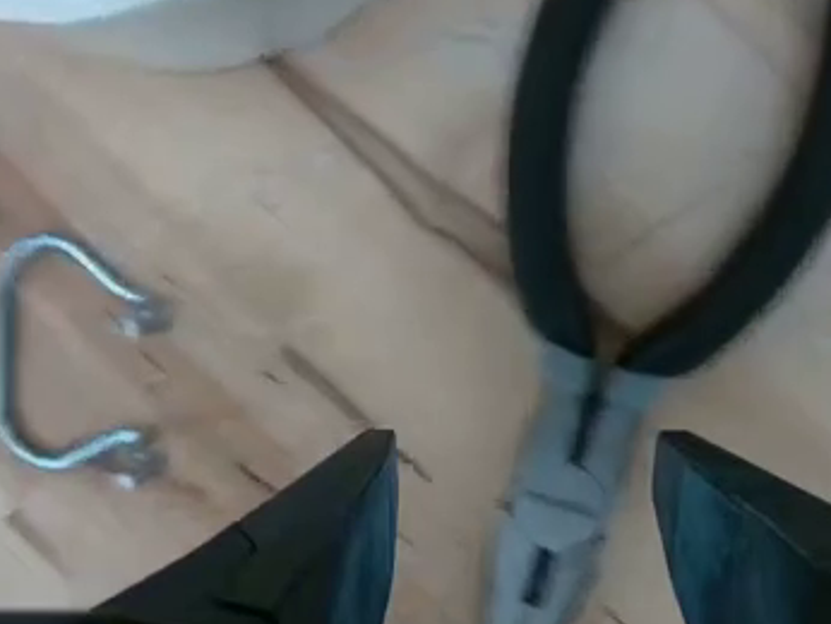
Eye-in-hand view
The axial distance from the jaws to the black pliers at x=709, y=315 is 2.2 cm.
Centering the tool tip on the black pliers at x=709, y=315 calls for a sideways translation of 3.1 cm to the right.
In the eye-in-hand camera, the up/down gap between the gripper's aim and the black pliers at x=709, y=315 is 1.3 cm up.
